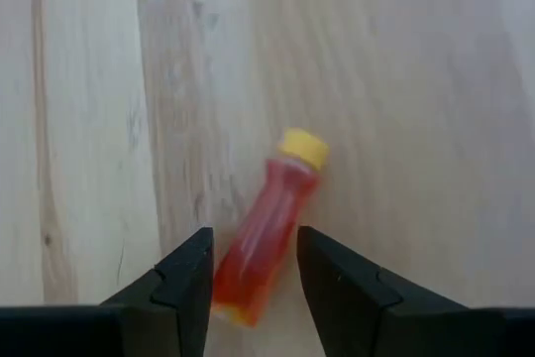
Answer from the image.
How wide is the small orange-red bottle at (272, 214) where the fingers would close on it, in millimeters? Probably around 17 millimeters.
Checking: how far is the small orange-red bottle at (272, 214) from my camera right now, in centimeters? 10.9 centimeters, roughly.
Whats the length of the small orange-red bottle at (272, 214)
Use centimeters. It measures roughly 7.0 centimeters.
